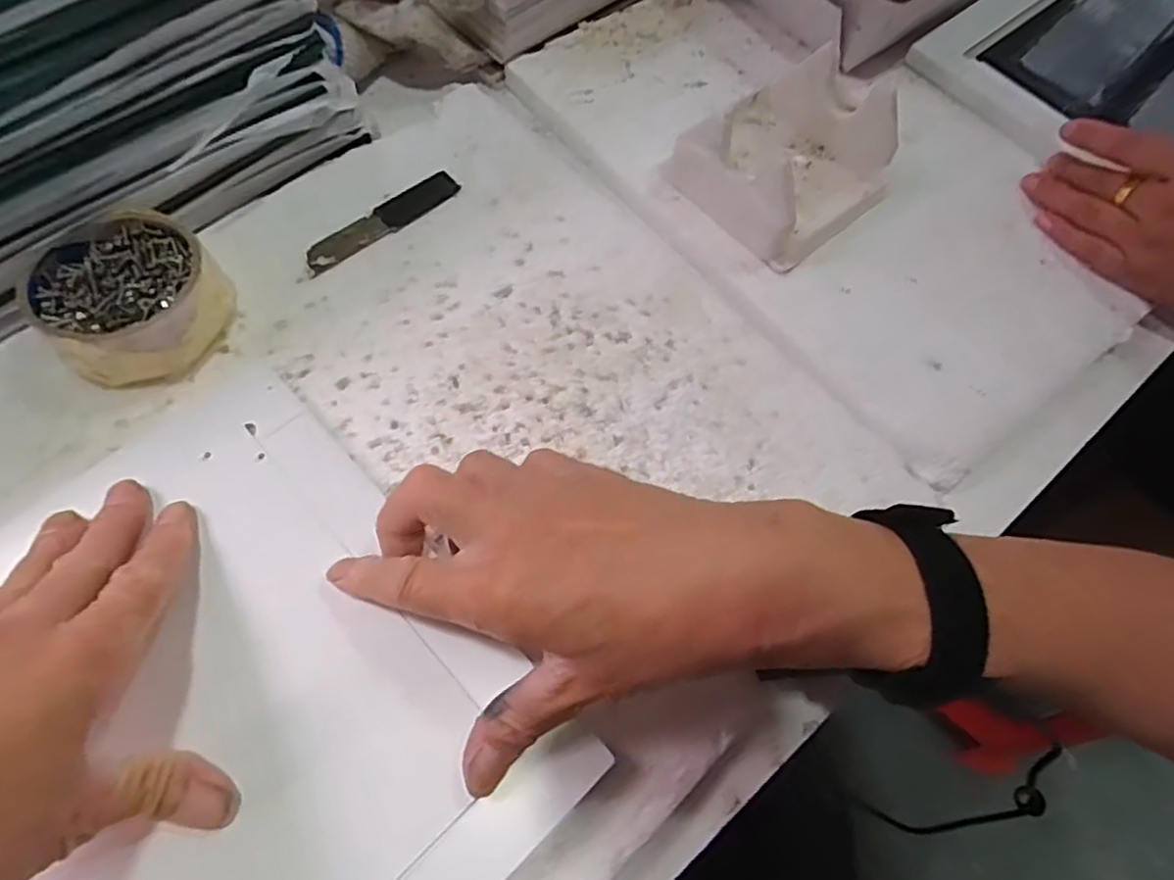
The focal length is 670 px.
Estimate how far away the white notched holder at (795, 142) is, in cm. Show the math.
Edges: (713, 221), (893, 81)
Real span parallel to the image plane ≈ 13.7 cm
Span in pixels = √((893 - 713)² + (221 - 81)²) = 228 px
Depth = focal length × real span / span in pixels = 670 × 13.7 / 228 = 40.3 cm
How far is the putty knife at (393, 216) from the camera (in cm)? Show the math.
Edges: (307, 265), (455, 179)
Real span parallel to the image plane ≈ 10.1 cm
Span in pixels = √((455 - 307)² + (265 - 179)²) = 171 px
Depth = focal length × real span / span in pixels = 670 × 10.1 / 171 = 39.6 cm
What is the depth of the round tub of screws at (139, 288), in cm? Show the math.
Edges: (64, 235), (185, 375)
Real span parallel to the image plane ≈ 9.4 cm
Span in pixels = √((185 - 64)² + (375 - 235)²) = 185 px
Depth = focal length × real span / span in pixels = 670 × 9.4 / 185 = 34.0 cm
